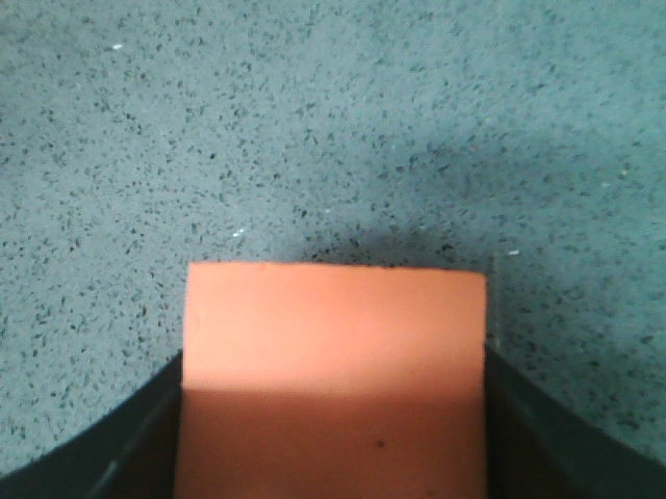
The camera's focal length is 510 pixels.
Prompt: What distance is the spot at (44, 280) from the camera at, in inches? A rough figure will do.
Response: 8 in.

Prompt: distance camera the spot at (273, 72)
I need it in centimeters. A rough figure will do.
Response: 21 cm.

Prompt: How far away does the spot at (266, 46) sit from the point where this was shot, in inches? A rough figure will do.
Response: 8 in.

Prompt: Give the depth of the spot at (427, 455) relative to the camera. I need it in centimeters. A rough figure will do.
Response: 9 cm.

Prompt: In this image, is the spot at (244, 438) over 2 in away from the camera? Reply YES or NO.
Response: YES.

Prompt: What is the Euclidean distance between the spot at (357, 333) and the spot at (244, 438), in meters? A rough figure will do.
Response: 0.03 m.

